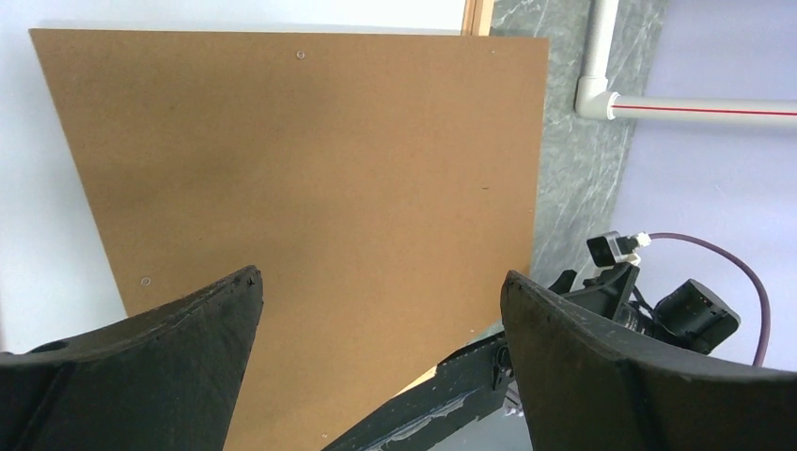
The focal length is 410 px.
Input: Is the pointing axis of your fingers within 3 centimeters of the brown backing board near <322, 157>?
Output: No.
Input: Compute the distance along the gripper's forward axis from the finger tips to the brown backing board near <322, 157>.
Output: Approx. 12.5 centimeters.
